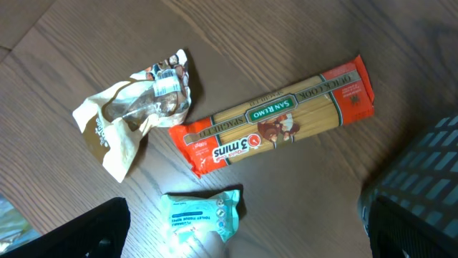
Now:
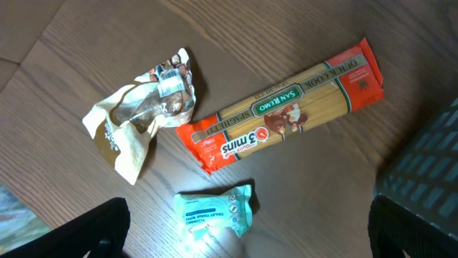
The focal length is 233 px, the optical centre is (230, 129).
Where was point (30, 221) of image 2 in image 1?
[6, 213]
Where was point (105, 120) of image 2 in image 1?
[97, 114]
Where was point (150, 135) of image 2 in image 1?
[142, 133]
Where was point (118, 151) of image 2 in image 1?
[107, 147]
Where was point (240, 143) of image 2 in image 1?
[232, 148]
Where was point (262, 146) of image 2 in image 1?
[254, 153]
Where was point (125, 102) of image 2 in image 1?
[119, 98]
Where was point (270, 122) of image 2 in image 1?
[262, 130]
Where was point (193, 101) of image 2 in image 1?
[188, 103]
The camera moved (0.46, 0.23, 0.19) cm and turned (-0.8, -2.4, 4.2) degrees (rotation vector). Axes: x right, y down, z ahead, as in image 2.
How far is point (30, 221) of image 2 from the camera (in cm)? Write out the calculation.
In image 1: (6, 213)
Lens distortion: small
Corrected for the turn = (6, 213) rotated by (0.8, 2.4, -4.2) degrees = (31, 221)
Shift in x = 31 − 30 = 1 px, too small to triangulate
Depth ≈ 88.1 cm
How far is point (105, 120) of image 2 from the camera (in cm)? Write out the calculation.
In image 1: (97, 114)
Lens distortion: small
Corrected for the turn = (97, 114) rotated by (0.8, 2.4, -4.2) degrees = (109, 120)
Shift in x = 109 − 105 = 4 px, too small to triangulate
Depth ≈ 38.5 cm
